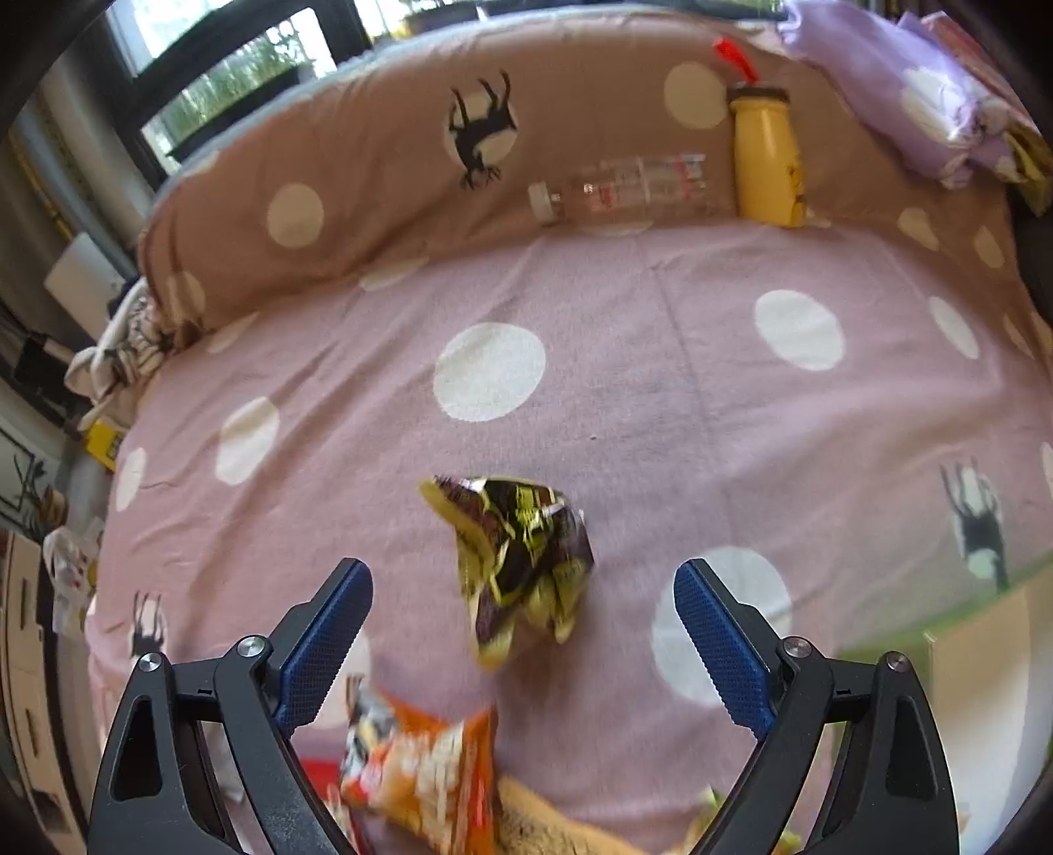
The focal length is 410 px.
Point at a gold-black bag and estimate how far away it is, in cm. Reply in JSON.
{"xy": [520, 560], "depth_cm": 13.5}
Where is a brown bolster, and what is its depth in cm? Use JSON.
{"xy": [369, 178], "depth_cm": 29.2}
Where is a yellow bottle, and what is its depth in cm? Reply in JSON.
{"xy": [767, 158], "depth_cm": 23.3}
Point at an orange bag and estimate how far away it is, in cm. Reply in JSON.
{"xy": [428, 770], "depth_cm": 9.8}
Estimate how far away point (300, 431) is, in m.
0.239
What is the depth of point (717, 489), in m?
0.177
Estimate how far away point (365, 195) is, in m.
0.303
